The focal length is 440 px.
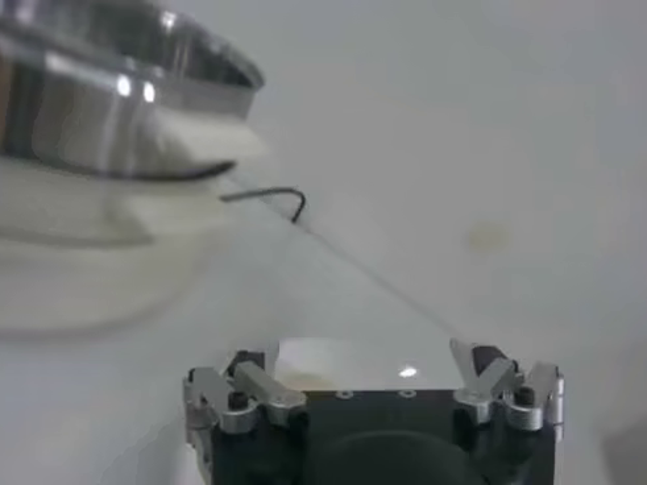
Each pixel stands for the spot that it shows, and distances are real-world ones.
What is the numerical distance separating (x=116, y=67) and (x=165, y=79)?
27mm

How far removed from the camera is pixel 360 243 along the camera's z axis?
667 mm

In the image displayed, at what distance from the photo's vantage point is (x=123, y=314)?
1.235 feet

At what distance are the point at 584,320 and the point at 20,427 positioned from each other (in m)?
0.604

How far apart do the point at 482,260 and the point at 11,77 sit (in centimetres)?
54.0

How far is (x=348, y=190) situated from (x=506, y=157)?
22.7 centimetres

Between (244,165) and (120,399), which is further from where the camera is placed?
(244,165)

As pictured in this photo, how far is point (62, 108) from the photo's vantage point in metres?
0.248

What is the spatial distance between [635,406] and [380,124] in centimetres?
51.9

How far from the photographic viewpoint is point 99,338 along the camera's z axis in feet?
1.165

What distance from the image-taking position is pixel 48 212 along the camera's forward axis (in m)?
0.281

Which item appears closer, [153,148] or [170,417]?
[153,148]

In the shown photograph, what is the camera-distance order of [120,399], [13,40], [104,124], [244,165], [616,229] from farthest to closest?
[244,165] → [616,229] → [120,399] → [104,124] → [13,40]

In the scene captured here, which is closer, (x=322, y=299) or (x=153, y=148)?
(x=153, y=148)

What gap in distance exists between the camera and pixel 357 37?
618mm

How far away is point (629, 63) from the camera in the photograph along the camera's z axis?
0.481m

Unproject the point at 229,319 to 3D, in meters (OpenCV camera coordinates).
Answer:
(-0.093, 0.077, 0.440)

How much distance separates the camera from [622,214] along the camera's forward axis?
1.688ft

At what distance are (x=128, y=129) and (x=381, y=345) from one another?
356 millimetres

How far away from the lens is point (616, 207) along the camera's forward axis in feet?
1.692

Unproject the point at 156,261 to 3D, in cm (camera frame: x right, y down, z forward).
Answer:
(-14.0, 1.6, 37.4)

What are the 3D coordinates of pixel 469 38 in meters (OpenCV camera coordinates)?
(0.188, -0.261, 0.551)

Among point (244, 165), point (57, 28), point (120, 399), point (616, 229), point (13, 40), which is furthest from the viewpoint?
point (244, 165)
